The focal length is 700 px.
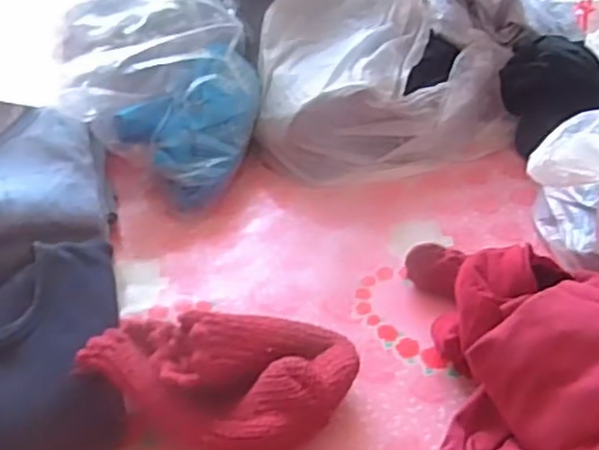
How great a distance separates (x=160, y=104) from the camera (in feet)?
2.773

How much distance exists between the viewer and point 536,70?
950 millimetres

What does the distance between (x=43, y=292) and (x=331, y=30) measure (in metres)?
0.555

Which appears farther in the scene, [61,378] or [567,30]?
[567,30]

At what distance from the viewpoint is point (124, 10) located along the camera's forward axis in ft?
3.151

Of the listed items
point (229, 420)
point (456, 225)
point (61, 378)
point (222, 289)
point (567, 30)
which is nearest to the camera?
point (229, 420)

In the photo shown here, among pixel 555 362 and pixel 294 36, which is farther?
pixel 294 36

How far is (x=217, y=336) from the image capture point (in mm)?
645

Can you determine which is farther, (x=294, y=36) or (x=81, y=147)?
(x=294, y=36)

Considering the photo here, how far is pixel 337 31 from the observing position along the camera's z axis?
101.6 cm

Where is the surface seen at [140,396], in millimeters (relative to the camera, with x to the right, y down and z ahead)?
(-135, 147, 629)

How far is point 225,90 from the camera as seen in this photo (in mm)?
923

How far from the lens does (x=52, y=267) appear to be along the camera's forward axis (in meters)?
0.707

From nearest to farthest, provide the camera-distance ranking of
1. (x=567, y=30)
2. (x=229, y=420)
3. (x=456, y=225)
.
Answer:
(x=229, y=420) < (x=456, y=225) < (x=567, y=30)

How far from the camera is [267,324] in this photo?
685mm

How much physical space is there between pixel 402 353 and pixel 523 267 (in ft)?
0.535

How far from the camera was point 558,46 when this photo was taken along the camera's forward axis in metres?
0.901

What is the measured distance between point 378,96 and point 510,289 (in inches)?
13.43

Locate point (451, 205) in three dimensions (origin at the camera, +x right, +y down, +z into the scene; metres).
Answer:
(0.203, -0.027, 0.923)

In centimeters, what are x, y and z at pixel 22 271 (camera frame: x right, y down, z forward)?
(-26.9, 4.5, 71.6)

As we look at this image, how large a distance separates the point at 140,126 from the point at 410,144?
1.214 feet

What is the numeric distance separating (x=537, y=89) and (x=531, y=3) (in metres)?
0.133

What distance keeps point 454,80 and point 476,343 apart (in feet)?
1.455
